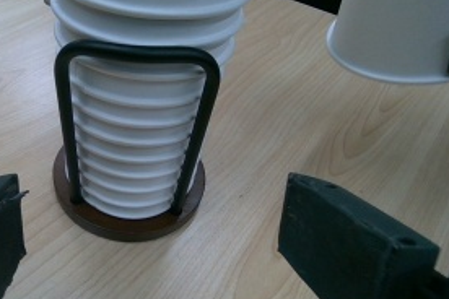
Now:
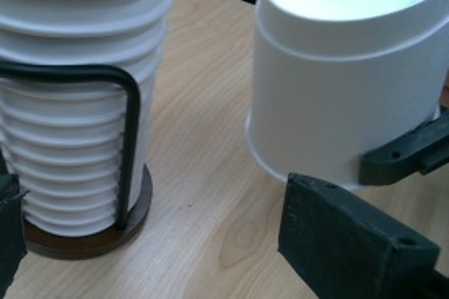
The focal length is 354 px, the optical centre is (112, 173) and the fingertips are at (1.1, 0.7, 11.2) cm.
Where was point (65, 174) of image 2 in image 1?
[133, 155]
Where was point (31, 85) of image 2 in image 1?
[116, 65]
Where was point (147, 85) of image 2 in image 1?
[219, 71]
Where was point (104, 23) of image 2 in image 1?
[194, 6]
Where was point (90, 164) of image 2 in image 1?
[158, 147]
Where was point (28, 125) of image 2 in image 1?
[105, 105]
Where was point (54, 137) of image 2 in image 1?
[129, 117]
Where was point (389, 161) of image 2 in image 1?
out of view
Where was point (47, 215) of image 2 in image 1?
[108, 196]
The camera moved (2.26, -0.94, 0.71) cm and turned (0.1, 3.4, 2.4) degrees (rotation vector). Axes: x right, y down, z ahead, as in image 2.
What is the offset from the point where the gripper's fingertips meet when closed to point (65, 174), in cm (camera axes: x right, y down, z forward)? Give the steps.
Match in image 1: (133, 155)
Lens distortion: small
With the camera's turn undone = (133, 155) rotated by (-0.1, -3.4, -2.4) degrees = (111, 155)
Disparity in x = 111 - 65 = 46 px
Pixels from centre = 111 - 112 = -1 px
Depth = (focal length * move right - pixels from centre * move ahead) / disparity = (354 * 2.26 - (-1) * 0.71) / 46 = (800.04 - (-0.71)) / 46 = 800.75 / 46 = 17.4 cm
Right of the camera = (x - centre x) * depth / focal length = (65 - 112) * 17.4 / 354 = -2.3 cm
Down from the camera = (y - centre y) * depth / focal length = (174 - 173) * 17.4 / 354 = 0.0 cm
Offset = (right, down, depth) - fingertips = (-2.3, 0.0, 17.4) - (1.1, 0.7, 11.2) = (-3.4, -0.7, 6.2) cm
Would the fingertips close on that exact spot? no
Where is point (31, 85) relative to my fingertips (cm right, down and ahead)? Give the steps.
Match in image 1: (116, 65)
Lens distortion: small
With the camera's turn undone = (116, 65) rotated by (-0.1, -3.4, -2.4) degrees = (90, 66)
Disparity in x = 90 - 31 = 59 px
Pixels from centre = 90 - 112 = -22 px
Depth = (focal length * move right - pixels from centre * move ahead) / disparity = (354 * 2.26 - (-22) * 0.71) / 59 = (800.04 - (-15.62)) / 59 = 815.66 / 59 = 13.8 cm
Right of the camera = (x - centre x) * depth / focal length = (31 - 112) * 13.8 / 354 = -3.2 cm
Down from the camera = (y - centre y) * depth / focal length = (85 - 173) * 13.8 / 354 = -3.4 cm
Offset = (right, down, depth) - fingertips = (-3.2, -3.4, 13.8) - (1.1, 0.7, 11.2) = (-4.3, -4.1, 2.6) cm
Would the fingertips close on that exact spot? no
